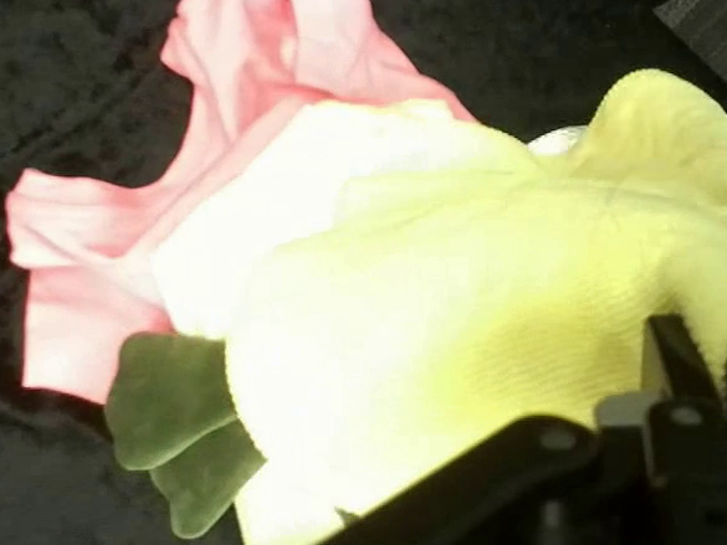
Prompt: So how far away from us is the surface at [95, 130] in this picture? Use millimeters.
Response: 484

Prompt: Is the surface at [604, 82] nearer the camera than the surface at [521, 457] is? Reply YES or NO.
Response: NO

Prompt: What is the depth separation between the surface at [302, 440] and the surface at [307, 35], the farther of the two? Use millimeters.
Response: 277

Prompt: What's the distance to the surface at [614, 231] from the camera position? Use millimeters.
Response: 164

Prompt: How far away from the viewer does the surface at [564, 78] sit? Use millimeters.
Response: 477

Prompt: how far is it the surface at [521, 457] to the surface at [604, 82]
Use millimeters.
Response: 399

